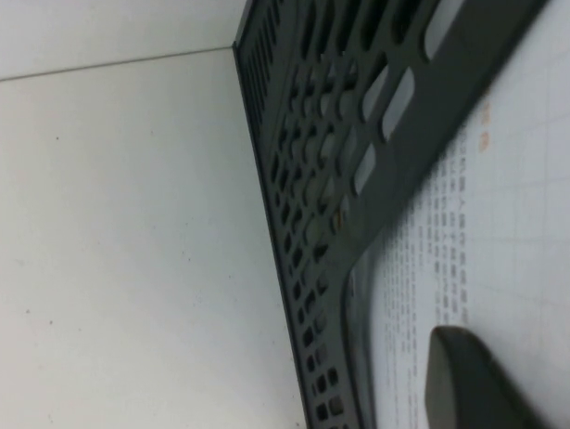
how far apart the surface at [214, 224] and the surface at [60, 145]
(A) 101 millimetres
(B) 148 millimetres
A
How far into the scene is the surface at [130, 229], counting from the camera?
(A) 335 millimetres
(B) 94 millimetres
(C) 50 millimetres
(D) 178 millimetres
A
Depth of the surface at [214, 224] from the viewer?
(A) 707 millimetres
(B) 348 millimetres
(C) 84 millimetres
(D) 171 millimetres
B
From this vantage point, how far off is the surface at [433, 355]?
(A) 58 millimetres
(B) 31 millimetres
(C) 108 millimetres
(D) 199 millimetres
C
Work out how far the surface at [467, 339] is from the surface at [130, 229].
(A) 265 millimetres
(B) 437 millimetres
(C) 161 millimetres
(D) 720 millimetres
A
Report the depth value at the surface at [21, 381].
(A) 514 millimetres
(B) 1412 millimetres
(C) 852 millimetres
(D) 310 millimetres
D
